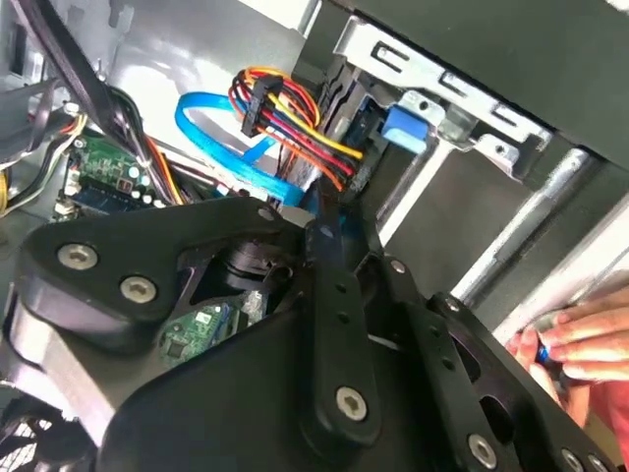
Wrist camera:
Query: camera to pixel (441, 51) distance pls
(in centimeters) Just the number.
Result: 11.8
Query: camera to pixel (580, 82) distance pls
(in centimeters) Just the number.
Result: 12.3
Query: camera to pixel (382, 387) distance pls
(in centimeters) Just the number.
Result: 7.8
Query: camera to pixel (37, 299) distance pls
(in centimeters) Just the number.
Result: 6.3
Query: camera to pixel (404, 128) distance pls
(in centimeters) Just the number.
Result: 14.5
